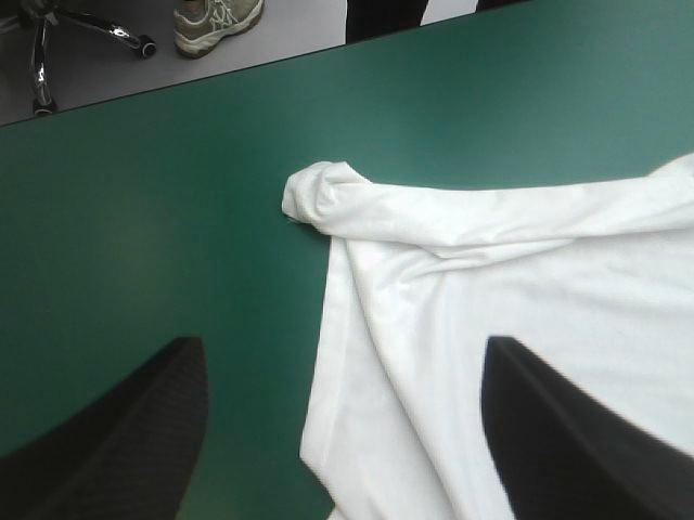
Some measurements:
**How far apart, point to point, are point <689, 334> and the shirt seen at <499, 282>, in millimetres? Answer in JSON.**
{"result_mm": 132}

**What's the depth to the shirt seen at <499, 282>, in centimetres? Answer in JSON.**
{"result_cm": 40.5}

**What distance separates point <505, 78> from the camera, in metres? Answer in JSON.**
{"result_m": 0.474}

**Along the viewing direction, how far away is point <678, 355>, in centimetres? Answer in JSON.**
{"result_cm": 37.6}

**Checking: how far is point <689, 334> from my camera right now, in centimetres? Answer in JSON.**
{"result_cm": 38.1}

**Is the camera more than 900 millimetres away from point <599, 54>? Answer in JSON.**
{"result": false}

